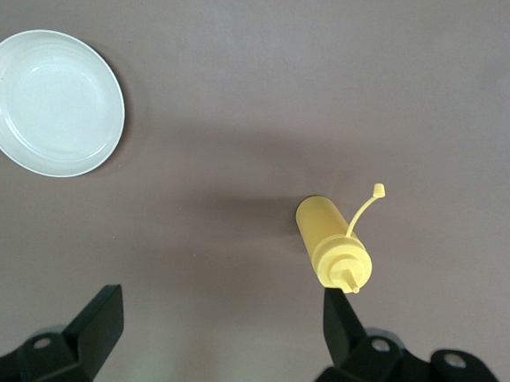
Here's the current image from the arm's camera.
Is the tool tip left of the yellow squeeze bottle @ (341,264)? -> yes
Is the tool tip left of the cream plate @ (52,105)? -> no
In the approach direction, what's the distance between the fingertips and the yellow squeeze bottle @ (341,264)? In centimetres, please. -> 20.2 cm
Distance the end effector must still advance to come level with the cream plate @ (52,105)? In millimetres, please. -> 338 mm
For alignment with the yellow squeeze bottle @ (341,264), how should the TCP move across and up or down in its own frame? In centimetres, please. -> 11.4 cm to the right / 6.6 cm down
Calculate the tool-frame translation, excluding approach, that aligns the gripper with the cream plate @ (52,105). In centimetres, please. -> 26.4 cm to the left / 11.5 cm up
